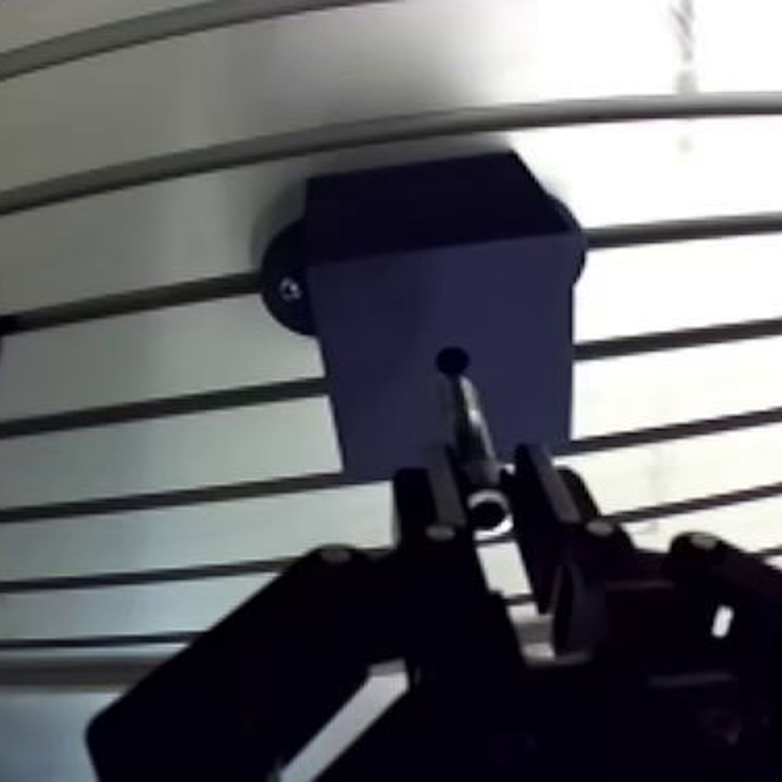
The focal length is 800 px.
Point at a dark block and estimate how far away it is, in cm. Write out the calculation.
Location: (441, 246)
Opposite edges: (319, 331), (570, 298)
Size in the image = √((570 - 319)² + (331 - 298)²) = 253 px
True size ≈ 7.2 cm
Depth = focal length × true size / size in the image = 800 × 7.2 / 253 = 22.8 cm
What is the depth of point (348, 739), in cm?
45.0
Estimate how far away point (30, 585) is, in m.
0.395
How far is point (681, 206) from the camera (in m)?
0.276
